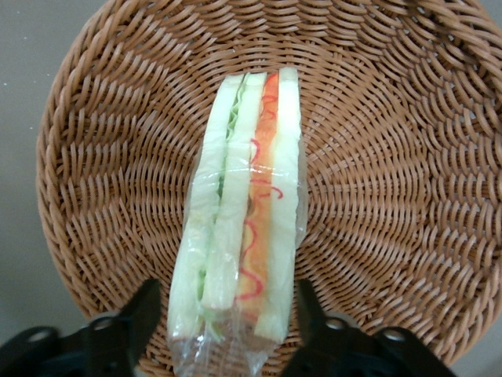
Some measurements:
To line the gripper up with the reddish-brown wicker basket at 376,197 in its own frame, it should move 9.8 cm right and 4.1 cm up.
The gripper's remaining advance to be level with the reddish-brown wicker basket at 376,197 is 5.3 cm.
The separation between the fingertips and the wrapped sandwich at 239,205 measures 5.7 cm.
